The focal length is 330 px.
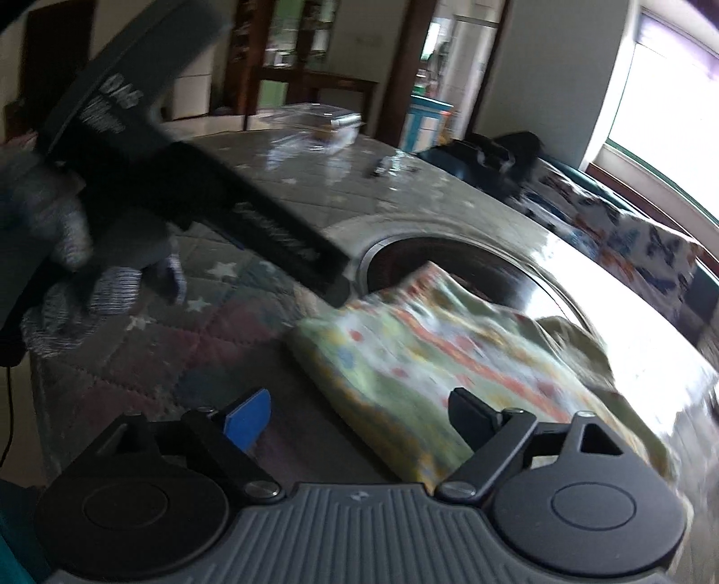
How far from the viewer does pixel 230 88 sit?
142.70 inches

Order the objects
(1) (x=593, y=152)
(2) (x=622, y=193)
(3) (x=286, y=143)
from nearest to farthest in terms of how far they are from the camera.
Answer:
(3) (x=286, y=143)
(2) (x=622, y=193)
(1) (x=593, y=152)

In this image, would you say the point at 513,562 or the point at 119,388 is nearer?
the point at 513,562

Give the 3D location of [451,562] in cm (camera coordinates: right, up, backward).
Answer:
(1.4, -3.7, -3.7)

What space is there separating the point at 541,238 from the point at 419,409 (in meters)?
0.45

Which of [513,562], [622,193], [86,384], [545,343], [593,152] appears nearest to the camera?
[513,562]

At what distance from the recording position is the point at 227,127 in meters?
3.27

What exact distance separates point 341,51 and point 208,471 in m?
3.33

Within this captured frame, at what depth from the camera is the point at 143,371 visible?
0.540ft

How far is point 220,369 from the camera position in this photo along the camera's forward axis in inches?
7.13

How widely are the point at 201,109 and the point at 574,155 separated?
13.958 ft

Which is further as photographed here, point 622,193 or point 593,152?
point 593,152

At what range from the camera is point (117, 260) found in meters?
0.12

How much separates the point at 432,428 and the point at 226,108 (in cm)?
500.5

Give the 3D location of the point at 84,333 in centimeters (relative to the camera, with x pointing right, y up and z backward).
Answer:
(-12.7, -1.0, -11.6)

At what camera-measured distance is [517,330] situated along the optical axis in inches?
9.60

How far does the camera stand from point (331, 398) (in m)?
0.17

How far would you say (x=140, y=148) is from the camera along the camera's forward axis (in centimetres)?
8.8

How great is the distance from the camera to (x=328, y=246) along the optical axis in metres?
0.12

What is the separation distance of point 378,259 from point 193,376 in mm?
202

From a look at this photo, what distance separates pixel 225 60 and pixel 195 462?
5.17 m

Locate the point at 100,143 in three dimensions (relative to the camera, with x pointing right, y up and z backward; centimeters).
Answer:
(-8.9, 5.8, -7.8)

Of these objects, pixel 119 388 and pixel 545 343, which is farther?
pixel 545 343
